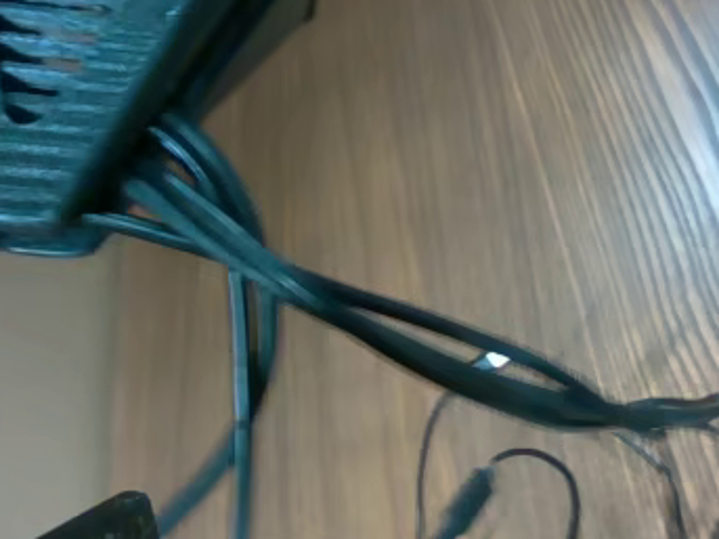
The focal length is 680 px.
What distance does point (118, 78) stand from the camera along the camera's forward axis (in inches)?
4.37

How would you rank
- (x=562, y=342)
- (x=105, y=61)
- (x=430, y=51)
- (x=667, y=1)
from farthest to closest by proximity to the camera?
(x=430, y=51), (x=667, y=1), (x=562, y=342), (x=105, y=61)

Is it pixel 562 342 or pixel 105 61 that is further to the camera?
pixel 562 342

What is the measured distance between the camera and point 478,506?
1.485 feet

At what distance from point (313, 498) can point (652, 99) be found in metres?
0.402

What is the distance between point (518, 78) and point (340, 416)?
12.54 inches

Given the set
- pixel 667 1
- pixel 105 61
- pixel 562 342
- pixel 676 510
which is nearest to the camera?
pixel 105 61

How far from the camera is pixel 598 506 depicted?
1.317 ft

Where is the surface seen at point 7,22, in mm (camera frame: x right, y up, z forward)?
(-53, 38, 114)

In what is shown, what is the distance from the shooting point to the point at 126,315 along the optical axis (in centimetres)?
79.0

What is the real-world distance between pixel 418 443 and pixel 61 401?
1.332 feet

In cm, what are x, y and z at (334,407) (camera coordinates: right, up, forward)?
(-1.9, -11.3, 56.2)

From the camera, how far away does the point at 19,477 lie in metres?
0.664

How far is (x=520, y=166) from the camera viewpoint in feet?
1.751

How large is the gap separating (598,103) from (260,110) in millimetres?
400

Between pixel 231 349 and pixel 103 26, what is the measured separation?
570 millimetres

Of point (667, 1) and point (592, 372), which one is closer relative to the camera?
point (592, 372)

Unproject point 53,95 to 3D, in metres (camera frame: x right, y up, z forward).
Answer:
(-0.046, 0.027, 0.113)

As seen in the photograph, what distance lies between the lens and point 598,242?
467 mm

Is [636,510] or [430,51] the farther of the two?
[430,51]

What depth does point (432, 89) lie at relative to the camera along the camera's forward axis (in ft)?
2.061

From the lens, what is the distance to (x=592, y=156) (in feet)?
1.629

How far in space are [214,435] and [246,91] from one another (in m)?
0.395
